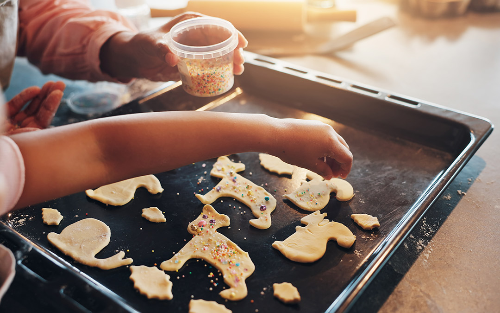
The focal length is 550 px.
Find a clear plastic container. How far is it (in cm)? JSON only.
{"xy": [204, 54], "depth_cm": 51.6}
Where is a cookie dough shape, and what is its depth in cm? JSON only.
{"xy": [215, 253], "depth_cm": 48.9}
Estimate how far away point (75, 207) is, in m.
0.539
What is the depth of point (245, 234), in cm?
51.2
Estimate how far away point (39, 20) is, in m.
0.710
